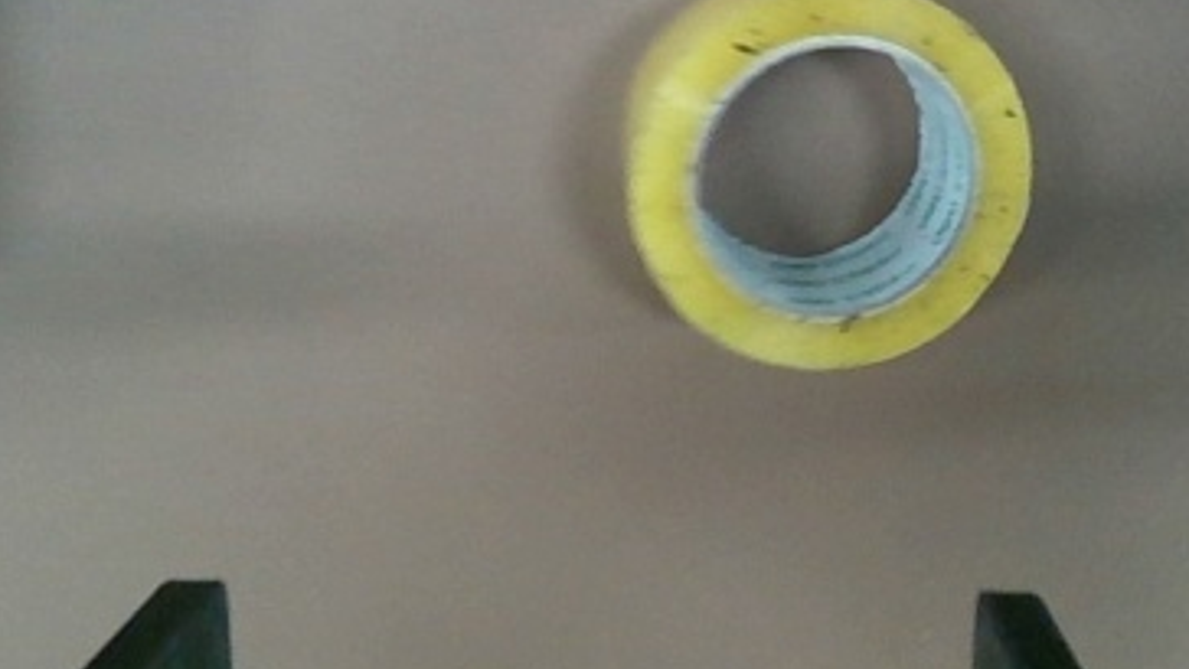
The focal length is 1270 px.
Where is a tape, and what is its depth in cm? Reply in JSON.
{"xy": [873, 298], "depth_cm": 36.2}
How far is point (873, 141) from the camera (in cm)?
39.1
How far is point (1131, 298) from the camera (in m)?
0.41
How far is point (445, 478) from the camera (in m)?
0.41
